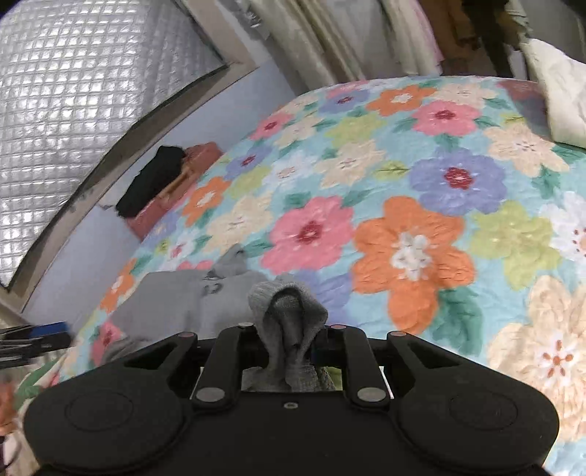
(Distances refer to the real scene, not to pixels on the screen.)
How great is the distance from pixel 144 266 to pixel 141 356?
1.616 feet

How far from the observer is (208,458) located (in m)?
0.038

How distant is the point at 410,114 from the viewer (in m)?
0.416

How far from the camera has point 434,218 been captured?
277mm

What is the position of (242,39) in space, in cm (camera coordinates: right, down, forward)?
(-23.2, -107.4, 103.7)

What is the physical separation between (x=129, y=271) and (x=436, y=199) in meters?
0.588

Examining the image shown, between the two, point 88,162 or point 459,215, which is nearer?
point 459,215

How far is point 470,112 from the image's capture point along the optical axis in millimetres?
354

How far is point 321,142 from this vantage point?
0.472m

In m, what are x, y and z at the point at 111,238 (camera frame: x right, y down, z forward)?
(-0.780, -0.070, 1.016)

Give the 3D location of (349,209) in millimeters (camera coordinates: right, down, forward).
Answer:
(78, -58, 344)

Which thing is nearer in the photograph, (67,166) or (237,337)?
(237,337)

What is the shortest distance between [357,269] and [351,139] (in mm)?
266

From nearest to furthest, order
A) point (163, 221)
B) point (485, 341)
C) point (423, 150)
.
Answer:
point (485, 341), point (423, 150), point (163, 221)

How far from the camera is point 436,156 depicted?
33.1 centimetres

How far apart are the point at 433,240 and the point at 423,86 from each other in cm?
42.2

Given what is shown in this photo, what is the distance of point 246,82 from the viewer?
3.830 feet

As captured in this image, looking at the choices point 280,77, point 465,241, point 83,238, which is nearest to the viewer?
point 465,241

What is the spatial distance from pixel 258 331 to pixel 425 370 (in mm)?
62

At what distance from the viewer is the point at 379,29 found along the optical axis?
1.022m

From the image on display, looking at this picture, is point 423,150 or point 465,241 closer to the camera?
point 465,241

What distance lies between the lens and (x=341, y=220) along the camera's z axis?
13.38 inches

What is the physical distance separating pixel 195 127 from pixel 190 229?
836mm
